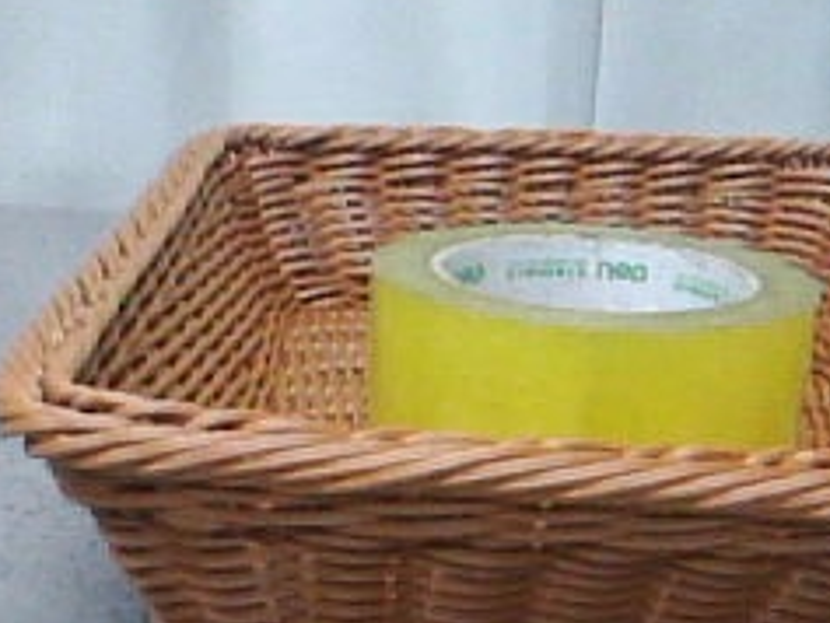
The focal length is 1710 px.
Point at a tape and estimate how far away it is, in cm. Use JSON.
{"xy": [555, 330], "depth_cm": 37.8}
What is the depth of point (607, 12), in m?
0.738
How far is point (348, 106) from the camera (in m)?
0.758
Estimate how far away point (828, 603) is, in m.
0.313
